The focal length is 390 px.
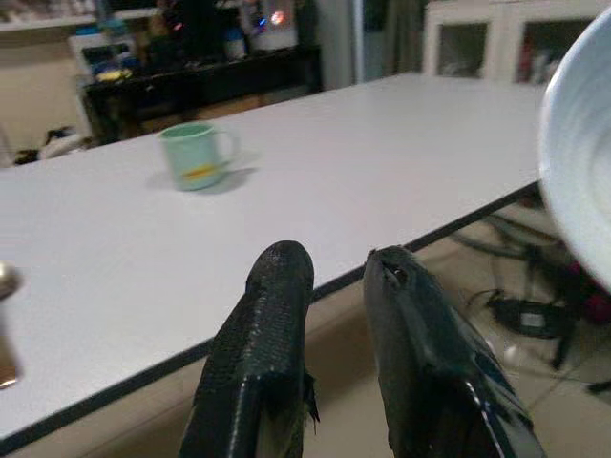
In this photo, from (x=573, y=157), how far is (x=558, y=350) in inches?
39.48

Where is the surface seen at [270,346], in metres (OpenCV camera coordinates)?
(-0.006, 0.018, 0.060)

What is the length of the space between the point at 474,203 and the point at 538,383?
2.419 feet

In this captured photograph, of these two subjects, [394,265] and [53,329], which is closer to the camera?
[394,265]

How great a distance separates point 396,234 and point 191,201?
0.875ft

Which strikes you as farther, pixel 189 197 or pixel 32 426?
pixel 189 197

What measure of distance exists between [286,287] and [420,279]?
0.086 ft

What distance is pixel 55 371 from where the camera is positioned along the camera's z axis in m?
0.28

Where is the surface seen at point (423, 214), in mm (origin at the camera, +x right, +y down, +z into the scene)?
(125, -17, 421)

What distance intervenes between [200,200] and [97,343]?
23.5cm

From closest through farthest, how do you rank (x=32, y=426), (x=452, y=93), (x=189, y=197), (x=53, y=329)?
(x=32, y=426) < (x=53, y=329) < (x=189, y=197) < (x=452, y=93)

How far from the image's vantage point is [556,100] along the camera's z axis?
0.581 ft

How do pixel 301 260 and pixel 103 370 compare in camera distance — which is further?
pixel 103 370

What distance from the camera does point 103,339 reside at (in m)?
0.31

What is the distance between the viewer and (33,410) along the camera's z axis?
256 millimetres

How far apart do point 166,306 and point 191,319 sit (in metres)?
0.03

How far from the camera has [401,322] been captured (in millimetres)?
69

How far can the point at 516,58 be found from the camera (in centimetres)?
124.2

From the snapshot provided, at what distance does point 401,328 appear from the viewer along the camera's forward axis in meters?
0.07

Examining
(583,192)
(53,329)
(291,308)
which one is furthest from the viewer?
(53,329)

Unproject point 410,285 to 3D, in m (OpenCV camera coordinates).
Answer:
(0.020, 0.011, 0.075)

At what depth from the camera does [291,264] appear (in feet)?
0.27

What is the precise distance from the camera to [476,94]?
863mm
